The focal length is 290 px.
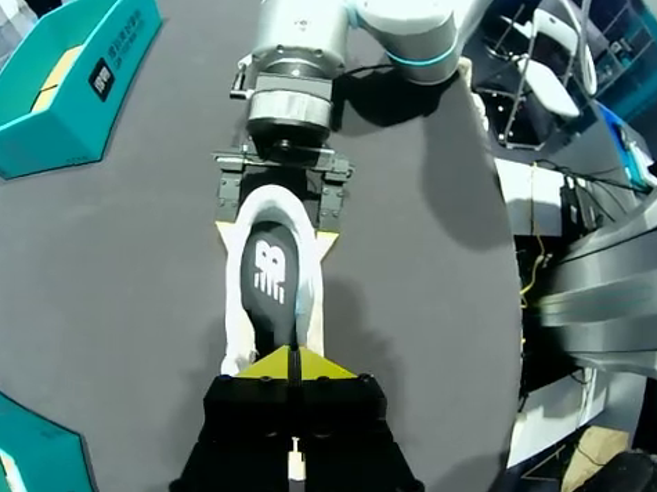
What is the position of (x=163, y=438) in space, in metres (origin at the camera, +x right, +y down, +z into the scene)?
(-0.193, 0.235, 0.254)

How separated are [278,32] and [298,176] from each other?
0.177 m

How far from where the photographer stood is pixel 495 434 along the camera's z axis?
0.298 metres

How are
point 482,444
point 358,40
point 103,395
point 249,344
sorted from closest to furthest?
point 249,344
point 103,395
point 482,444
point 358,40

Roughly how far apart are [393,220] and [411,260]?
0.177ft

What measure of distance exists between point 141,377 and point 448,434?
0.386m

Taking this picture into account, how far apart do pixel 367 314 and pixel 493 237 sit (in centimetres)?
21.3

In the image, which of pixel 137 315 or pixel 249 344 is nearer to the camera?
pixel 249 344

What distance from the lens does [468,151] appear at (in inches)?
15.68

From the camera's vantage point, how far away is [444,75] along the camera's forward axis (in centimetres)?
30.7

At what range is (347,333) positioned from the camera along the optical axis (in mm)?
315

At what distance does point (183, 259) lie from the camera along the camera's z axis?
0.312 metres

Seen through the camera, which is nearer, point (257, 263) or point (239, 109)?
point (257, 263)

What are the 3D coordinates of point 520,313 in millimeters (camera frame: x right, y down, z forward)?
(276, 96, 346)

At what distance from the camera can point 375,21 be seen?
8.82 inches

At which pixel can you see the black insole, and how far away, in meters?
(270, 264), 0.281 meters

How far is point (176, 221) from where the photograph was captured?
0.322m

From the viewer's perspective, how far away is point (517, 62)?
110.3cm
